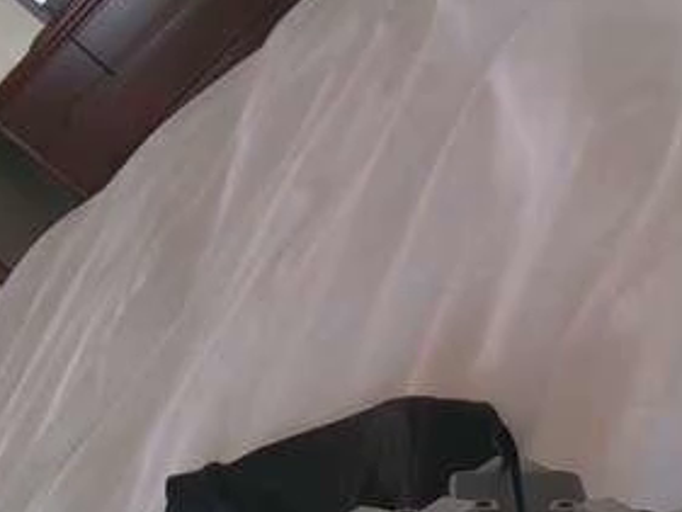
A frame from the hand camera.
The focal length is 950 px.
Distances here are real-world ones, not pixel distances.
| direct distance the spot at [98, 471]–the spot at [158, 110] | 251.7 cm |
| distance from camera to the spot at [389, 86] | 71.7 cm |
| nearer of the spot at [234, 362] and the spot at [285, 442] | the spot at [285, 442] |
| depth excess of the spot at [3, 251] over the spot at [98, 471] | 240.9 cm |
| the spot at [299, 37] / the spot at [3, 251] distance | 214.9 cm |
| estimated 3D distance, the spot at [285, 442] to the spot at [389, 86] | 34.9 cm |
